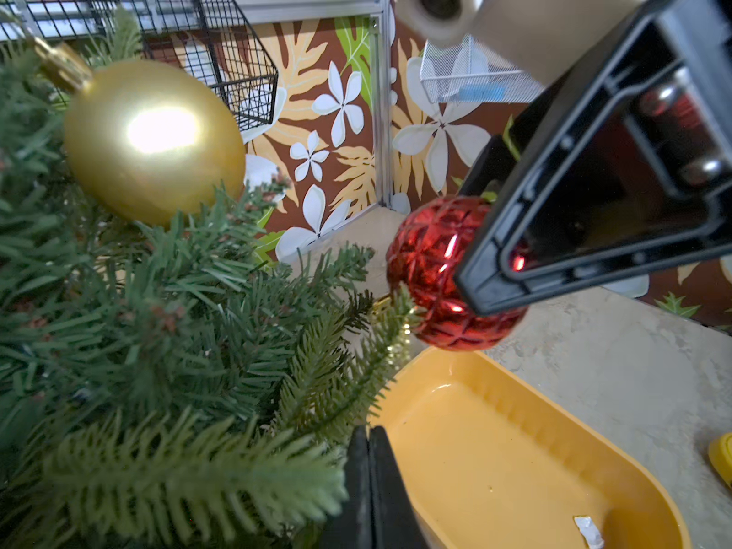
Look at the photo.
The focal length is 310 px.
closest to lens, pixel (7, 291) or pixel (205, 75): Pixel (7, 291)
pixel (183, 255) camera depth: 0.105 metres
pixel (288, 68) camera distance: 0.526 metres
